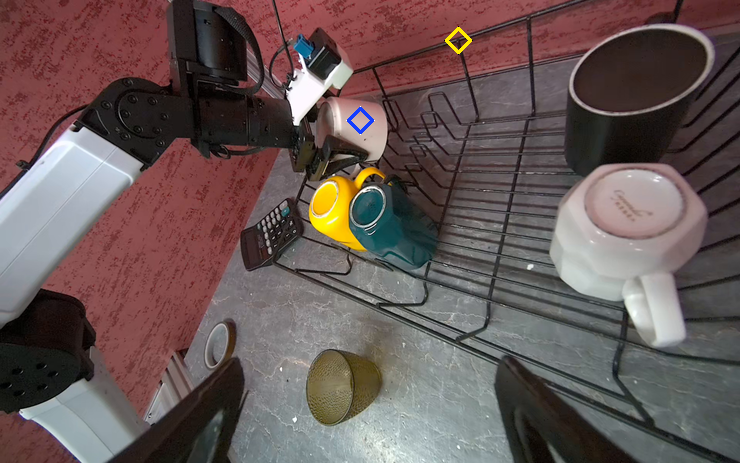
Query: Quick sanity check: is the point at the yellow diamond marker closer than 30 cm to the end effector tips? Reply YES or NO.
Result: NO
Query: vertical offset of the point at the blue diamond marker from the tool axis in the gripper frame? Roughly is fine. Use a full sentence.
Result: From the hand camera's perspective, the point at the blue diamond marker is offset from the gripper centerline by 5 cm up.
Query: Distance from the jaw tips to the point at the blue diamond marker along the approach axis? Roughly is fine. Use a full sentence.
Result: In the pointing direction, the distance still to close between the jaws and the point at the blue diamond marker is 32 cm.
